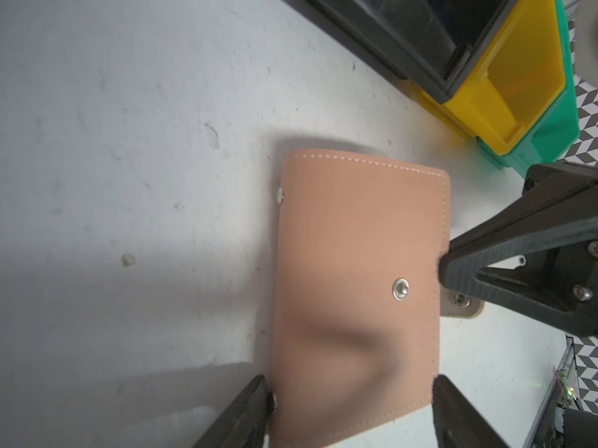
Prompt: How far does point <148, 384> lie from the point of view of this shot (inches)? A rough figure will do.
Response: Looks like 3in.

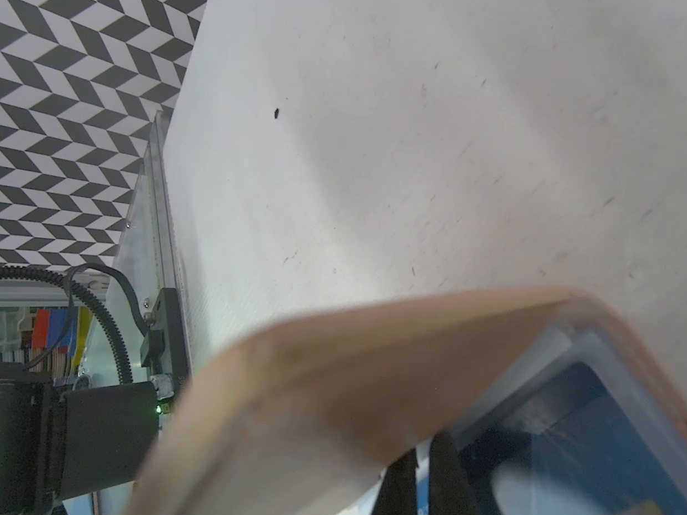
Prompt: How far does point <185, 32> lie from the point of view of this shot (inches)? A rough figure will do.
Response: Looks like 16in.

